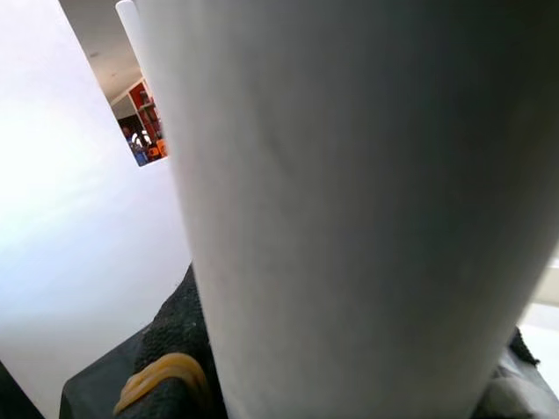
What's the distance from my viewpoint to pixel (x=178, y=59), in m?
0.051 m

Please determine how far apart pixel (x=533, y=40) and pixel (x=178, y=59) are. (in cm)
4.5 cm

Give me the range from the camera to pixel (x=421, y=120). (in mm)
44 mm

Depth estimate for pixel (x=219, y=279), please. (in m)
0.062 m

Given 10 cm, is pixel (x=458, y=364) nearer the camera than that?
yes

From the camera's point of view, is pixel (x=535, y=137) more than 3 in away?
no

